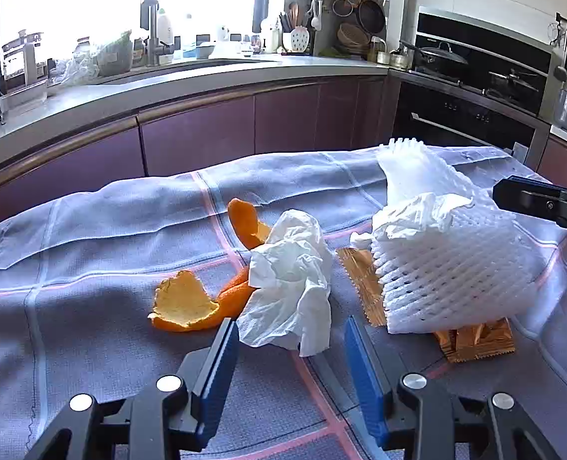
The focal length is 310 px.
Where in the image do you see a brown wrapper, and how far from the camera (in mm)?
(477, 340), 166 mm

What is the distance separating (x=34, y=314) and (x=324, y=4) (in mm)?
2030

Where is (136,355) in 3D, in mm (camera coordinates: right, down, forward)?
(-87, 73, 155)

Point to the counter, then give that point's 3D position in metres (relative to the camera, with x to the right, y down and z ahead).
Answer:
[92,96], at (-0.353, -0.251, 0.449)

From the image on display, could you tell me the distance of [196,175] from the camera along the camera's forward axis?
12.90 inches

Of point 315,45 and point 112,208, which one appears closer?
point 112,208

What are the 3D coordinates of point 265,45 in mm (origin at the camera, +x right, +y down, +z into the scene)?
(-103, -1009, 1452)

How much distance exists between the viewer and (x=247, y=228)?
0.722 feet

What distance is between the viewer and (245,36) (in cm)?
137.3

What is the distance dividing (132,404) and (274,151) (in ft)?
2.904

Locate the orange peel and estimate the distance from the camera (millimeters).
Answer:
(187, 305), 176 millimeters

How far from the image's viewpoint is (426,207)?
0.528 feet

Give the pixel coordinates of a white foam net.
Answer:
[446, 273]

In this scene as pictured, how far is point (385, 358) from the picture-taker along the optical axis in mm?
87

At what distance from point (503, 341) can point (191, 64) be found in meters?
1.216

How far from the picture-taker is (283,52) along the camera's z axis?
1.465m

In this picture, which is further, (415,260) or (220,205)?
(220,205)

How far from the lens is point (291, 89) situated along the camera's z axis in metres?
0.850

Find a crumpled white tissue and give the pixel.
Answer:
[292, 287]

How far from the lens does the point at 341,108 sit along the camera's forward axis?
1.156 m

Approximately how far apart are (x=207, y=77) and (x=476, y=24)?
69.78 inches

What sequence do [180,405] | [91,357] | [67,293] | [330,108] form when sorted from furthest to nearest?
[330,108] > [67,293] > [91,357] > [180,405]
